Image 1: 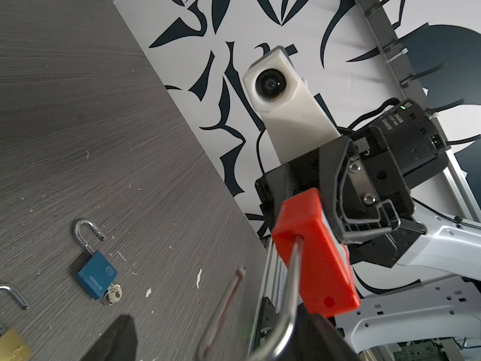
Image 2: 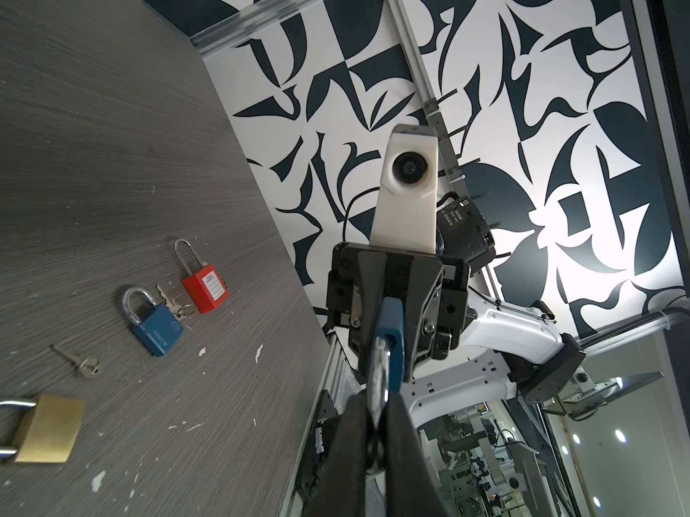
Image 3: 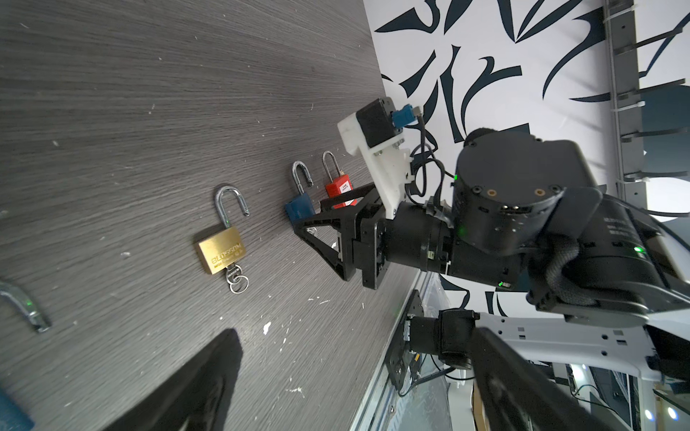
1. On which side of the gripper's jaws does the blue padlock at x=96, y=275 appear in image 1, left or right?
left
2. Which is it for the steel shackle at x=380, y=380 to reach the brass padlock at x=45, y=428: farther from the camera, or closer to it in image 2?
farther
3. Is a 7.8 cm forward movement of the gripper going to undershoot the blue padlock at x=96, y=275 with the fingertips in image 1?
Yes
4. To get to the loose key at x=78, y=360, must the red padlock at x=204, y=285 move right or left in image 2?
left
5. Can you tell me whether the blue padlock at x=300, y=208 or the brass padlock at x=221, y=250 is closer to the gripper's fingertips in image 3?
brass padlock
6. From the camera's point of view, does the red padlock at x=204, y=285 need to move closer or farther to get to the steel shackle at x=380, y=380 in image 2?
closer
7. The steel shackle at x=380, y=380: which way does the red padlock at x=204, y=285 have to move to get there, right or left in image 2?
right
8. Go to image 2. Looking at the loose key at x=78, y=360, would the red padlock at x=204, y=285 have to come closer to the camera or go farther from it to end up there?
closer
